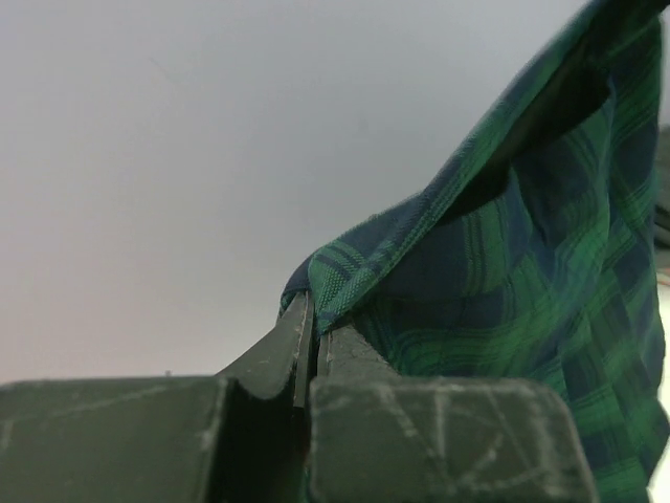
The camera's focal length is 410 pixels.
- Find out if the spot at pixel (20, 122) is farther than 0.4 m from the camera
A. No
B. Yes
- A
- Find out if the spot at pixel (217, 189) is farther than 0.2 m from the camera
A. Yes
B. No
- A
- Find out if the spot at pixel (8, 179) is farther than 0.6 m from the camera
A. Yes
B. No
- B
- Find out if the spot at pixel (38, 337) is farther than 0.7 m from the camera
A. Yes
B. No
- B
